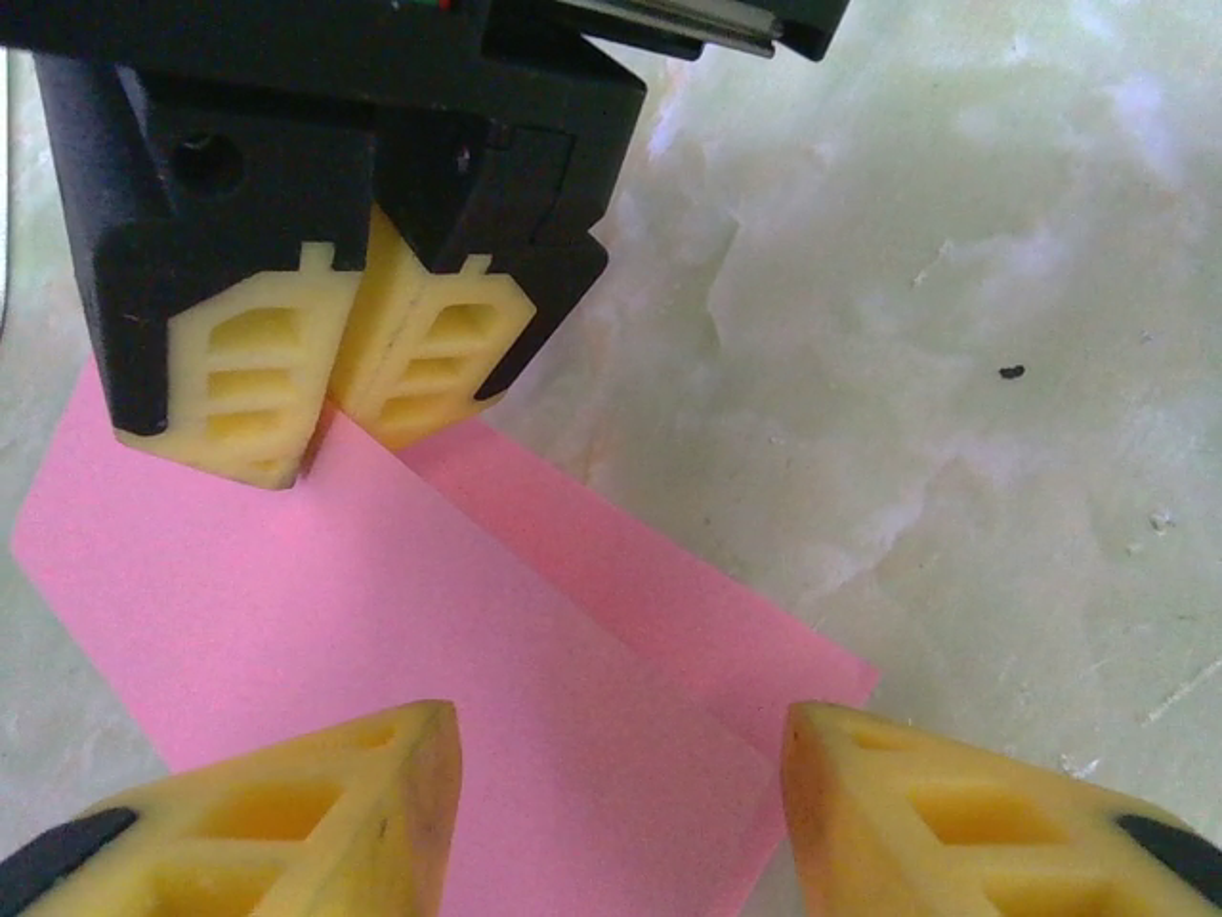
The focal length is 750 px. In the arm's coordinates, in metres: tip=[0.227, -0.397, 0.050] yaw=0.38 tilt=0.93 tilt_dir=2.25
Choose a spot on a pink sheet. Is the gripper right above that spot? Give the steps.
Pink sheet: at (569, 810)
Going straight down, the gripper lands at: (689, 705)
Gap right in the picture ≈ -0.022 m
Gap up in the picture ≈ -0.016 m
Picture right, in the arm's axes = (cos(yaw), sin(yaw)) = (cos(0.38), sin(0.38)) = (0.929, 0.371)
Picture up, in the arm's axes = (-sin(yaw), cos(yaw)) = (-0.371, 0.929)
Move = gap right * picture right + gap up * picture up = -0.022 * (0.929, 0.371) + (-0.016) * (-0.371, 0.929) = (-0.015, -0.023) m
Goal = tip + move = (0.227, -0.397) + (-0.015, -0.023) = (0.212, -0.420) m
Distance to move = sqrt((-0.015)^2 + (-0.023)^2) = 0.027 m
Lined up (within 0.02 m)? 0.027 >= 0.02, so no
